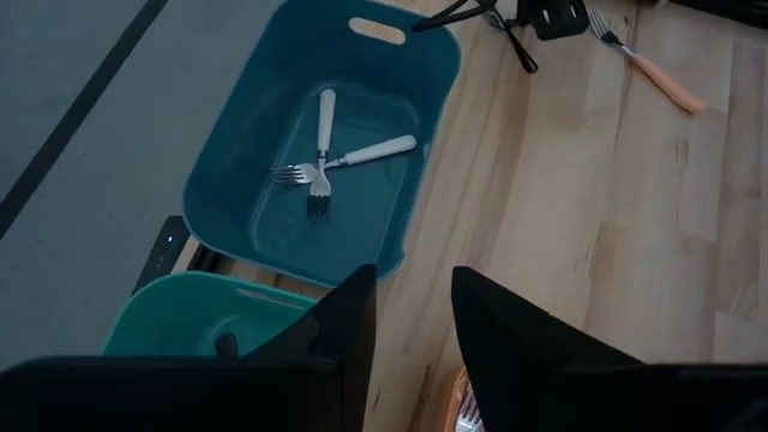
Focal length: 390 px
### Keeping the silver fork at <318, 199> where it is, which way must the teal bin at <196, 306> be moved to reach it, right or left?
right

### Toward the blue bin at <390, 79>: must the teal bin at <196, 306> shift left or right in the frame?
right

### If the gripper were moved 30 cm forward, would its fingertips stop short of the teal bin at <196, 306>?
No

